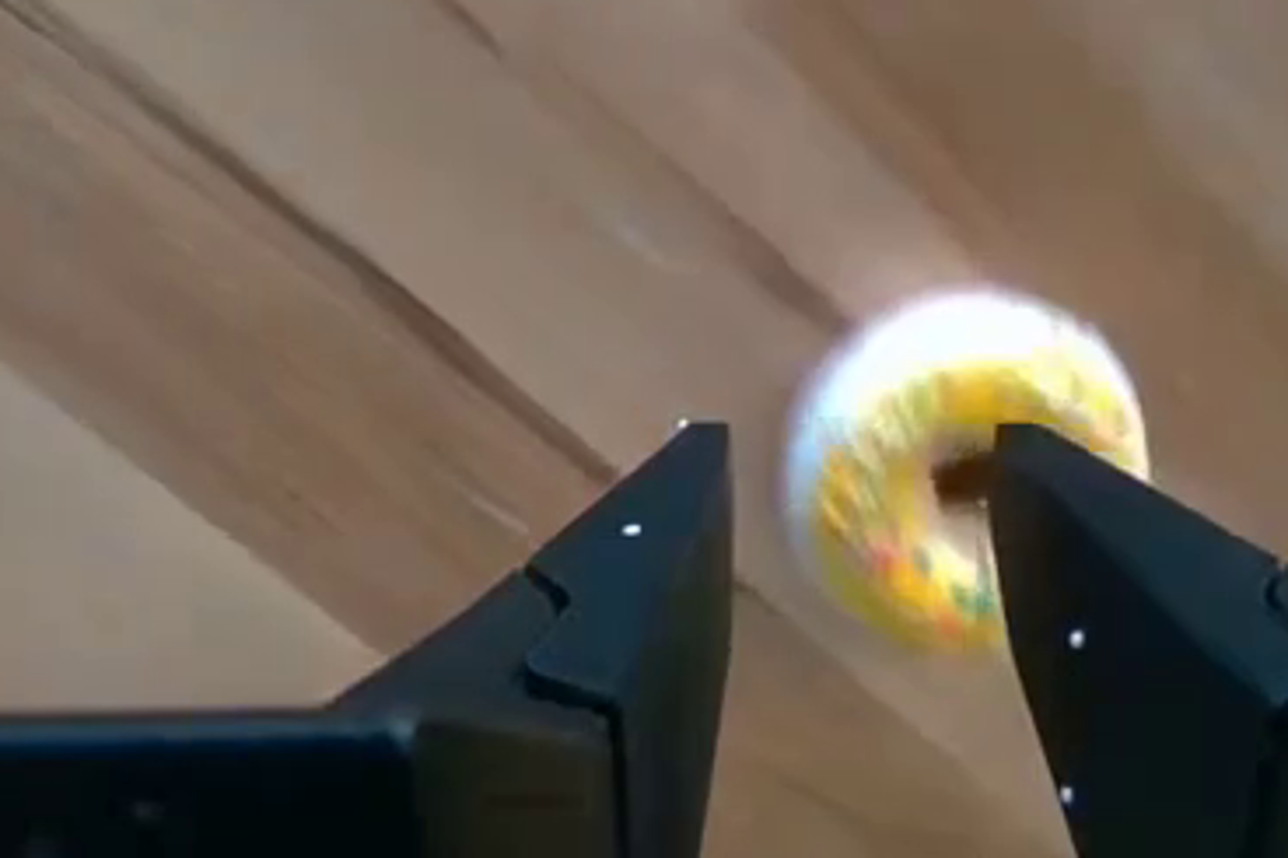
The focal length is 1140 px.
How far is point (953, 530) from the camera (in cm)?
14.5
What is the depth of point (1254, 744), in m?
0.061
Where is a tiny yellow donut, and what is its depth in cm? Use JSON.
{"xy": [974, 358], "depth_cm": 14.0}
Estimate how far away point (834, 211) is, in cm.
14.9
